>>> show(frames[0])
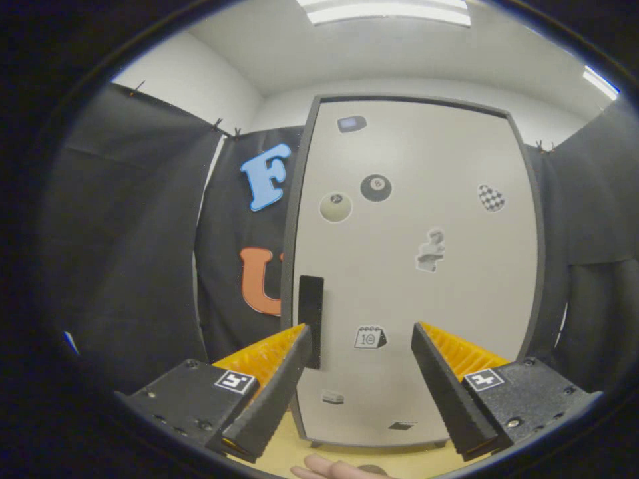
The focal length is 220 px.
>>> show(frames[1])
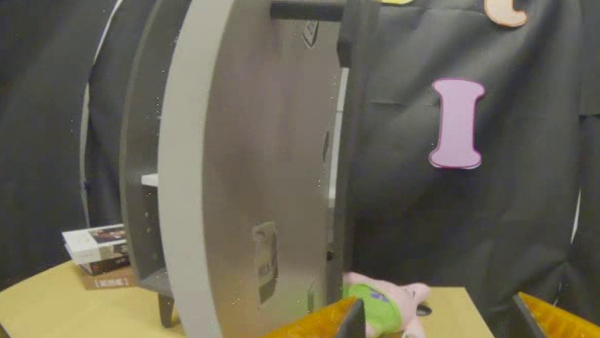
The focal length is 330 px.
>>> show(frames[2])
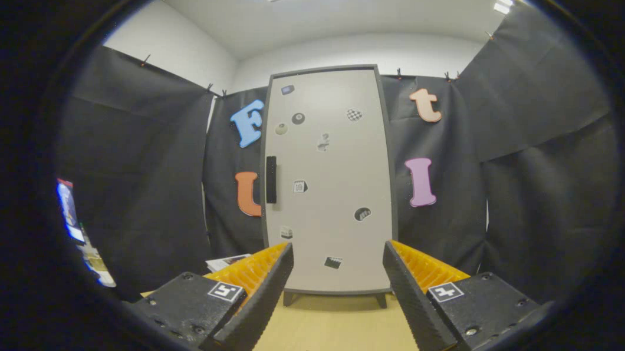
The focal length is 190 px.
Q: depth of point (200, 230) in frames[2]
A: 116.2 cm
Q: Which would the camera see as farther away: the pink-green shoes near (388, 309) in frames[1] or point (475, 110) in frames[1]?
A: point (475, 110) in frames[1]
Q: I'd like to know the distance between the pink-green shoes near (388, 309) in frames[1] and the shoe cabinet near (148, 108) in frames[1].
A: 67.4 cm
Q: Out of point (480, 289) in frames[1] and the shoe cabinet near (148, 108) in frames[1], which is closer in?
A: the shoe cabinet near (148, 108) in frames[1]
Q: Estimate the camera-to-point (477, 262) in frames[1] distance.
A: 99.7 cm
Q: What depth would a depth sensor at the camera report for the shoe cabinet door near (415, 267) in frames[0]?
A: 24.6 cm
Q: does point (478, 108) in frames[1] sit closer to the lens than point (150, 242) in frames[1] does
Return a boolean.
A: false
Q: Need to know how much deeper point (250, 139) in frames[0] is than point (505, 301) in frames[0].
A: 96.2 cm
